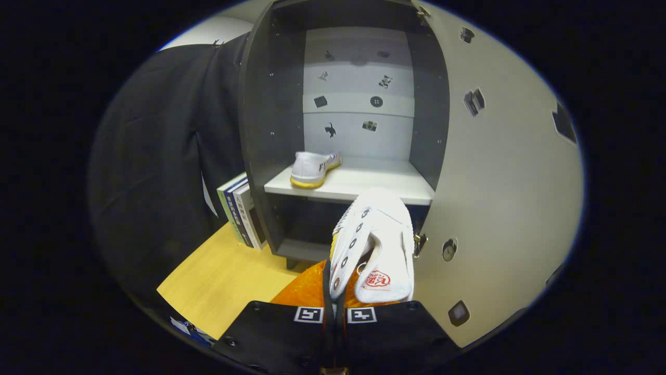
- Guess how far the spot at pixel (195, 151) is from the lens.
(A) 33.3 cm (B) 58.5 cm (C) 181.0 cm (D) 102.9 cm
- (B) 58.5 cm
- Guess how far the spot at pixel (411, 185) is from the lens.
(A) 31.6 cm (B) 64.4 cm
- (A) 31.6 cm
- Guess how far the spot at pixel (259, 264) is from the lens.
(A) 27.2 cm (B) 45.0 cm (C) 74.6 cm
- (B) 45.0 cm
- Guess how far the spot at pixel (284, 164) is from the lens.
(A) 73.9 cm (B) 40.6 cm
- (B) 40.6 cm
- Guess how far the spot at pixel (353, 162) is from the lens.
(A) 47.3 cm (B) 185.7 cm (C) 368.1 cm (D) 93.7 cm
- (A) 47.3 cm
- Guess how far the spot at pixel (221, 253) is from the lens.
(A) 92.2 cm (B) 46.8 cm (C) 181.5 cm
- (B) 46.8 cm
